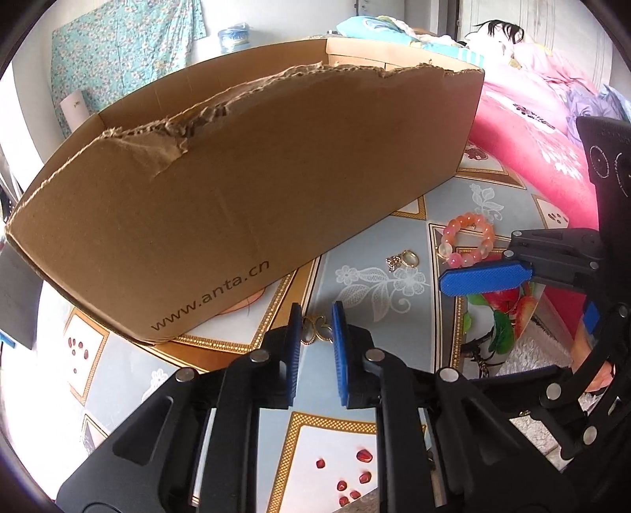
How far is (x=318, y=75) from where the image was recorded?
0.222ft

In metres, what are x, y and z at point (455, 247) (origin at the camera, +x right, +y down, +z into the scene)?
(0.099, -0.003, 0.154)

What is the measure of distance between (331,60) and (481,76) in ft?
0.677

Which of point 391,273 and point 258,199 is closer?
point 258,199

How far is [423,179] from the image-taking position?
16.9 centimetres

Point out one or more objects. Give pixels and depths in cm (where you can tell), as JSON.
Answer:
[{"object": "pink quilt", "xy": [532, 134]}, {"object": "small chain", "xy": [402, 261]}, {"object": "brown cardboard box", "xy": [245, 190], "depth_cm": 8.7}]

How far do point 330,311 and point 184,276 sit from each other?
3.09 inches

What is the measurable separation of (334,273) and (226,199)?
8.3 cm

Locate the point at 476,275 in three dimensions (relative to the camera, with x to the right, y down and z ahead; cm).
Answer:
(9.0, 1.4, 11.6)

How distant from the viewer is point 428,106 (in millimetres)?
111

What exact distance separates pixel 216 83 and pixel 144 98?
3.27 inches

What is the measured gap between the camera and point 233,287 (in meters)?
0.123

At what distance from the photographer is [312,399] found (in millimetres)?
102

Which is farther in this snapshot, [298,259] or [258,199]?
[298,259]

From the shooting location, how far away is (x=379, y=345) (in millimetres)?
118

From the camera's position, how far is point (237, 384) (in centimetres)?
6.3

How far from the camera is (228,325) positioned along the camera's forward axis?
128mm

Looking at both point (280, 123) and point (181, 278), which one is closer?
point (280, 123)
